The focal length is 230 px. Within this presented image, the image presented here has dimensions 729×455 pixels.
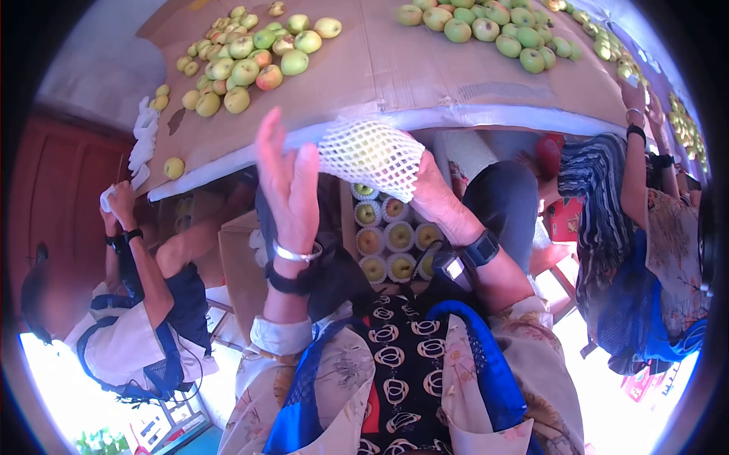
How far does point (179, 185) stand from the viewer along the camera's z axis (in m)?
0.486

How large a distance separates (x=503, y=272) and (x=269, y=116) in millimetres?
325

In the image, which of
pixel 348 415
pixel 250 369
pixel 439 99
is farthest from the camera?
pixel 439 99

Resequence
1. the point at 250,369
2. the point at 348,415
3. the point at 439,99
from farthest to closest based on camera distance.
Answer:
the point at 439,99 > the point at 250,369 > the point at 348,415

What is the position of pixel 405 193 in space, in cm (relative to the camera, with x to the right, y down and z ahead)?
(4.3, -4.2, 23.1)

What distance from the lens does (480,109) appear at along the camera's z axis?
1.103 feet

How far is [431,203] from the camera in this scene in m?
0.251

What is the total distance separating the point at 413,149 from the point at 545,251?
0.768 m

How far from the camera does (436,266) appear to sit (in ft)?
0.895

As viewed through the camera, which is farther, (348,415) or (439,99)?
(439,99)

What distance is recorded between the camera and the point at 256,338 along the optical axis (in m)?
0.264

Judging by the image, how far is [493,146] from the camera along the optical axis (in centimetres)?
70.9

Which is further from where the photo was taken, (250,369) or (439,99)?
(439,99)

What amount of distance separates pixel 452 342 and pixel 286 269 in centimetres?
20.2

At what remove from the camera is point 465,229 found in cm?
26.7

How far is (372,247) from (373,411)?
478mm

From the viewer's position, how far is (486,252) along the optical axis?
10.23 inches

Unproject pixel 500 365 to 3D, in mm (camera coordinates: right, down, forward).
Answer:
(121, 114, 154)

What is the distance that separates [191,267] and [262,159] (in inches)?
22.93

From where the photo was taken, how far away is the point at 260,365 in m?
0.252

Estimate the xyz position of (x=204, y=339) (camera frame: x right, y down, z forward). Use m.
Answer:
(-0.562, 0.369, 0.629)

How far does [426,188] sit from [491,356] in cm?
18.4
